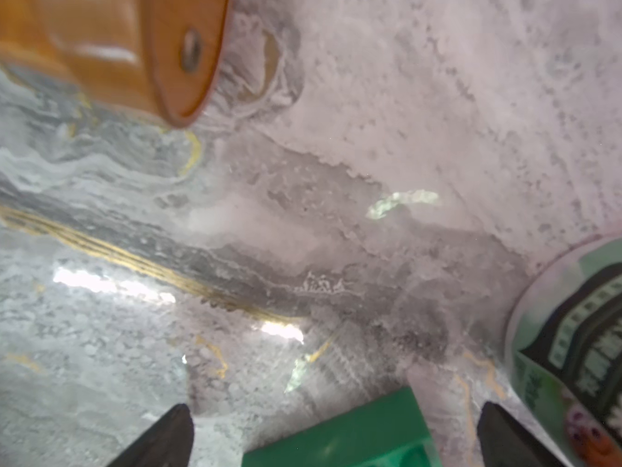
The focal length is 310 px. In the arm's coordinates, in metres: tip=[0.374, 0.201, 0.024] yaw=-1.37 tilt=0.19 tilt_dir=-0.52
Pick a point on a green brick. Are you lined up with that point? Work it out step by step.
Green brick: pixel (345, 464)
Where the gripper would land: (331, 396)
Error right in the picture ≈ 0.003 m
Error up in the picture ≈ -0.011 m
Picture right, in the arm's axes = (cos(yaw), sin(yaw)) = (cos(-1.37), sin(-1.37)) = (0.199, -0.980)
Picture up, in the arm's axes = (-sin(yaw), cos(yaw)) = (0.980, 0.199)
Move = error right · picture right + error up · picture up = 0.003 · (0.199, -0.980) + (-0.011) · (0.980, 0.199) = (-0.010, -0.005) m
Target = tip + move = (0.374, 0.201) + (-0.010, -0.005) = (0.364, 0.196) m
Length of the move = √((-0.010)² + (-0.005)²) = 0.011 m
Lined up (within 0.02 m)? 0.011 < 0.02, so yes
